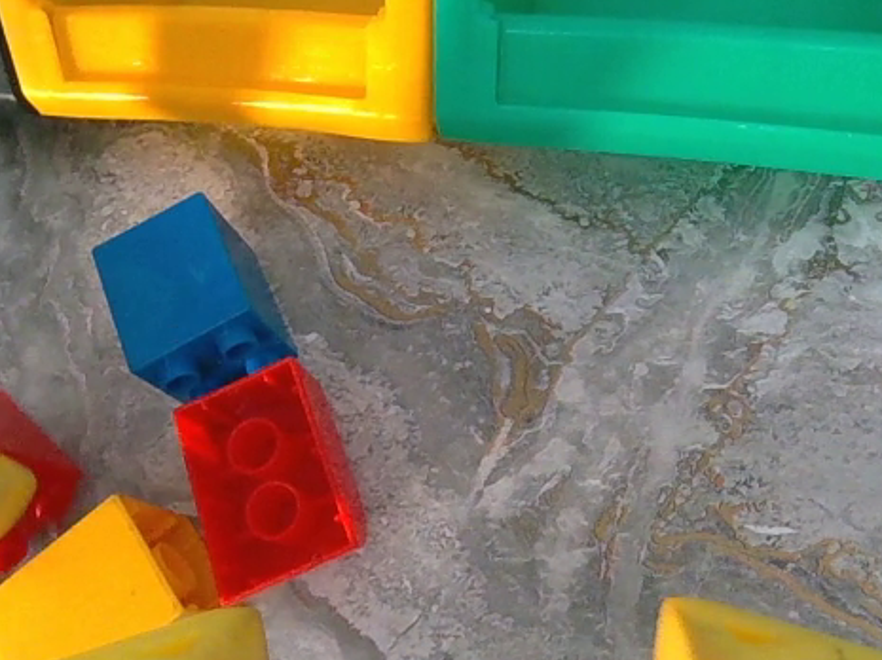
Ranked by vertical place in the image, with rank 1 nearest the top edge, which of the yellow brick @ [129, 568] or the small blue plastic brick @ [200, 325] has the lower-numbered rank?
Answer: The small blue plastic brick.
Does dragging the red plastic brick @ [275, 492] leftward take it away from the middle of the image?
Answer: Yes.
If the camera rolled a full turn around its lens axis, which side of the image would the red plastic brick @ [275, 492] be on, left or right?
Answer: Left.
